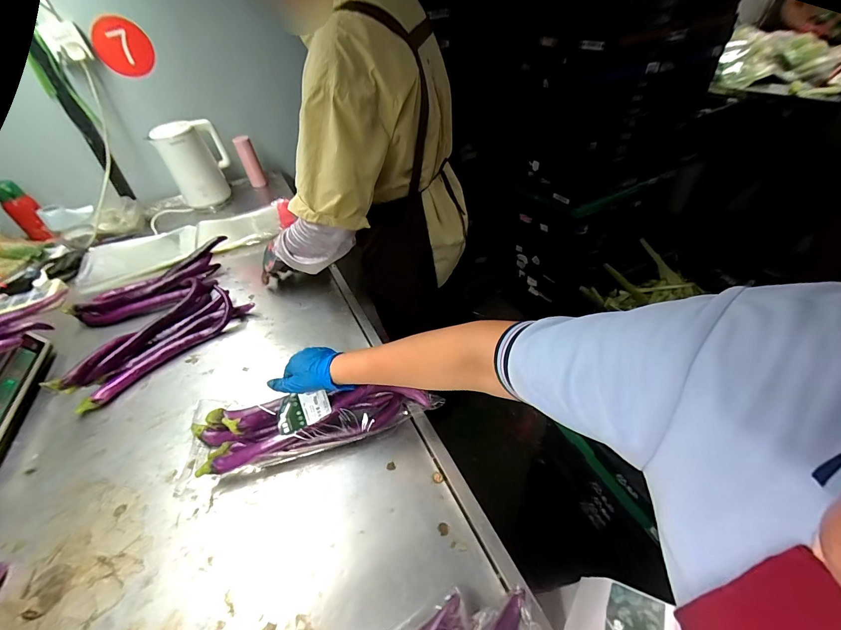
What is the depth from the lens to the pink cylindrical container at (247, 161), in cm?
129.3
